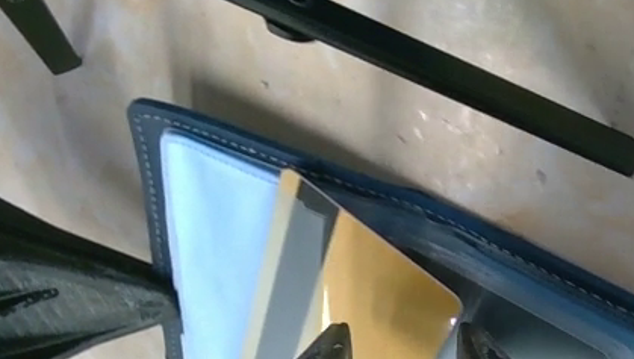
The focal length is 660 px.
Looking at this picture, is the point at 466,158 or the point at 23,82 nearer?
the point at 466,158

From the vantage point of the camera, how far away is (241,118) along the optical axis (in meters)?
0.188

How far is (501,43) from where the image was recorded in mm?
127

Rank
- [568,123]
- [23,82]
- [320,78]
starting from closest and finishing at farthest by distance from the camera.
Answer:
[568,123] < [320,78] < [23,82]

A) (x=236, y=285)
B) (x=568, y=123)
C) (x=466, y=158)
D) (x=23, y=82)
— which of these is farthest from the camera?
(x=23, y=82)

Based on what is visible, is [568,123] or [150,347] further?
[150,347]

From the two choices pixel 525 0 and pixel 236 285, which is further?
pixel 236 285

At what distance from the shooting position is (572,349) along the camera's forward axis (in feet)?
0.416

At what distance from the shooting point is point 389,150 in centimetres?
15.5

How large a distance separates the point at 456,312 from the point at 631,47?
0.067 meters

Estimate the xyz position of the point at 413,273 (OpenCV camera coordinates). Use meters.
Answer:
(0.022, 0.021, 0.145)

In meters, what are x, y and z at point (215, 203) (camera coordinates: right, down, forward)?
(-0.027, 0.007, 0.185)

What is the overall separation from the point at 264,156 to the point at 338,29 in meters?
0.069

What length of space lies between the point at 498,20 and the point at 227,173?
8.2 cm

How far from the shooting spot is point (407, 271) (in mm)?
146

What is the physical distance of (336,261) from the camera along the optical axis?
0.160 m

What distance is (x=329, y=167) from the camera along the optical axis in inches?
6.46

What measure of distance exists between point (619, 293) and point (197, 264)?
0.123 metres

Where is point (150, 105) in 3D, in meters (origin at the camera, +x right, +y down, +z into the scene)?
(-0.044, -0.020, 0.191)

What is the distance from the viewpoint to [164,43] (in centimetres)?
20.0

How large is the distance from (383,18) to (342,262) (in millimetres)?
57

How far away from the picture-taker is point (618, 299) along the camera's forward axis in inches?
4.84

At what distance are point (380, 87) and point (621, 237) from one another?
6.2 cm
